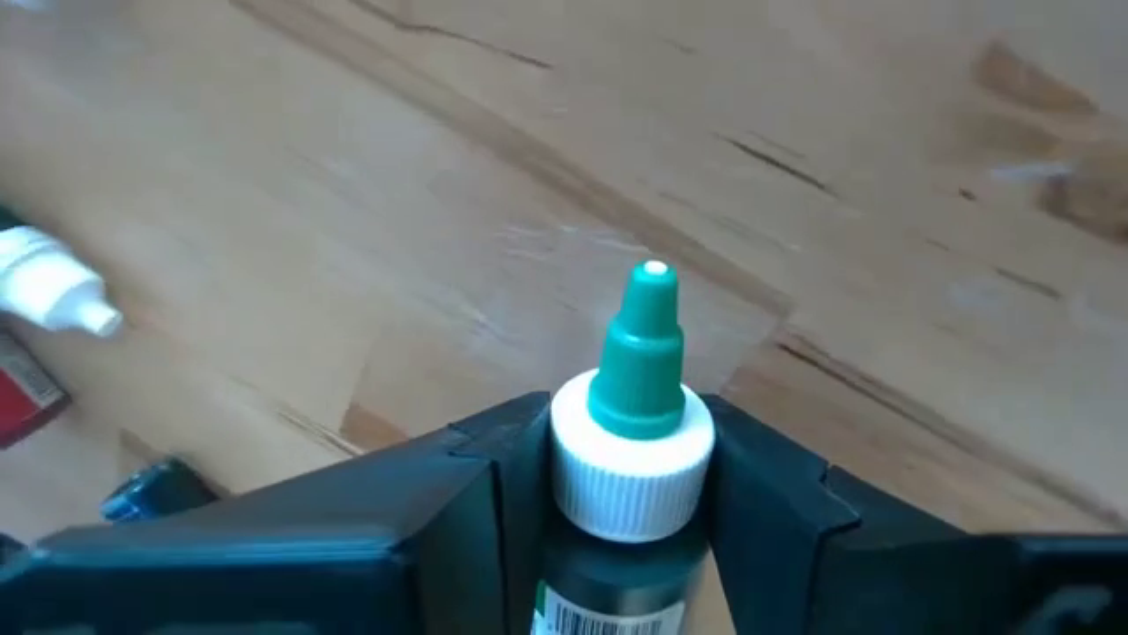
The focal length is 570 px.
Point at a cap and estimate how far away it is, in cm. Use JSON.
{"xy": [631, 420], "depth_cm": 8.6}
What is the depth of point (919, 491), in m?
0.111
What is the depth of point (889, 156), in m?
0.085
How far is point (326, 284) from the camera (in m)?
0.118
